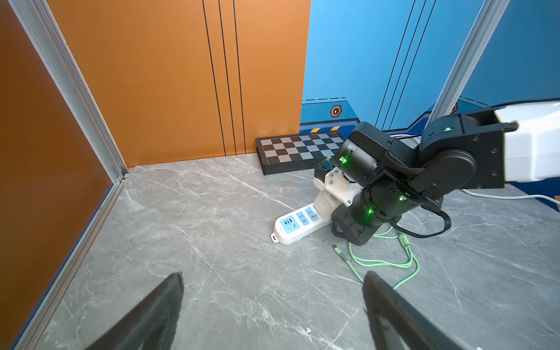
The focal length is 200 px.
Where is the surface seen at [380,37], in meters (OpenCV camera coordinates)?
(0.326, -0.388, 0.604)

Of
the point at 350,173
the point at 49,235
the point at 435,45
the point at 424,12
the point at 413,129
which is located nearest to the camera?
the point at 350,173

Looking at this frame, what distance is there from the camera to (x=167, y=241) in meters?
0.417

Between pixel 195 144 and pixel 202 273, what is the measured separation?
41.0cm

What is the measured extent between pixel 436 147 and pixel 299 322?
0.299 metres

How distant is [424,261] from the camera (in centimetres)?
39.1

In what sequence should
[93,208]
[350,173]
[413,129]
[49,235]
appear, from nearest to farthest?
1. [350,173]
2. [49,235]
3. [93,208]
4. [413,129]

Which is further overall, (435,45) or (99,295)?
(435,45)

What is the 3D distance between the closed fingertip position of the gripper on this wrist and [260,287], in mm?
292

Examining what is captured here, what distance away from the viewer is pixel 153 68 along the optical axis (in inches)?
20.25

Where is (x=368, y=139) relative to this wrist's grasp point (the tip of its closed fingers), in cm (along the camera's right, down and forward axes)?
(11.8, -8.9, 15.2)

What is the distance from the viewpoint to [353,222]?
330 millimetres

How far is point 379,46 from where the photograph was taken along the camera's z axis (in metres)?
0.619

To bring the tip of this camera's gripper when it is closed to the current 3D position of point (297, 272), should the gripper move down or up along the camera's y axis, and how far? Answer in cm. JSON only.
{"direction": "down", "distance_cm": 12.8}

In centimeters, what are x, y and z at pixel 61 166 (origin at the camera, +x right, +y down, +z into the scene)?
(-48.0, -1.2, 44.3)

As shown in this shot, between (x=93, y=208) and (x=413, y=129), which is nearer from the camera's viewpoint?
(x=93, y=208)

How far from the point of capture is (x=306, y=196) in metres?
0.528

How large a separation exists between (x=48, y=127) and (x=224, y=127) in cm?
39.5

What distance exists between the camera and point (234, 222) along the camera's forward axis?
0.458 metres

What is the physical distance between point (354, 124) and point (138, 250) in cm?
76.3

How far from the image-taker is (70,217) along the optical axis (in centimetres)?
44.8

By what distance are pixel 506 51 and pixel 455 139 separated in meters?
0.741

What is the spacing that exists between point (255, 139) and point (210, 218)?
1.063 ft

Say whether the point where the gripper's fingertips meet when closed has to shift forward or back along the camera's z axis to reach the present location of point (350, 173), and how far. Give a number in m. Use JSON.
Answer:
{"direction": "forward", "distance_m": 0.181}

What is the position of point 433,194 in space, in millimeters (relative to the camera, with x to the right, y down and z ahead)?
(178, 24, 219)

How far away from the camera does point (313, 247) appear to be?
41.1cm
